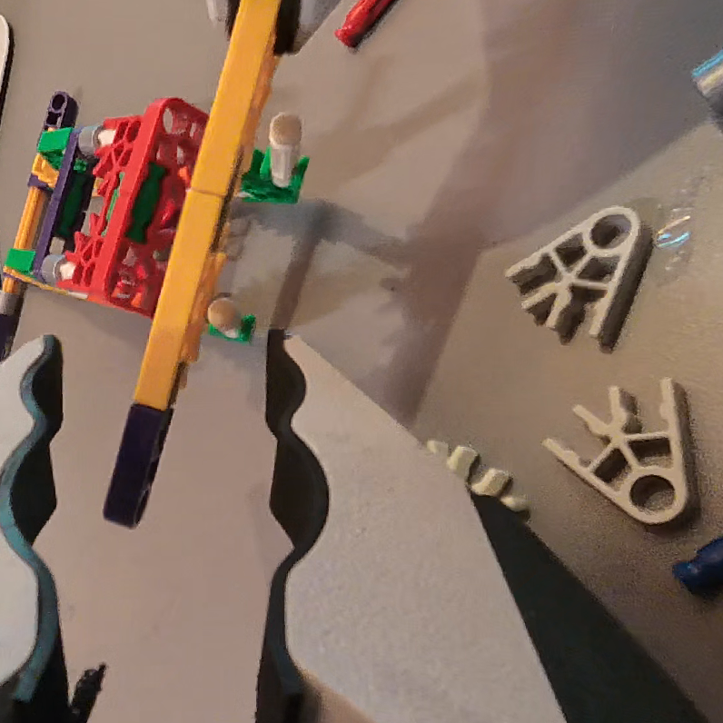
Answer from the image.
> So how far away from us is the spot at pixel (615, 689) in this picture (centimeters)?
approx. 7.6 centimeters
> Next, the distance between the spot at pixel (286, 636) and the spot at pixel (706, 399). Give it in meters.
approx. 0.093 meters
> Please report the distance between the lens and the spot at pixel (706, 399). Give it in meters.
approx. 0.140 meters
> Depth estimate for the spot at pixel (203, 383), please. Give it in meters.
approx. 0.208 meters
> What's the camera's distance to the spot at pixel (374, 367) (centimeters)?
approx. 17.7 centimeters
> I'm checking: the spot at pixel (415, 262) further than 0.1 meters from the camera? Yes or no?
yes
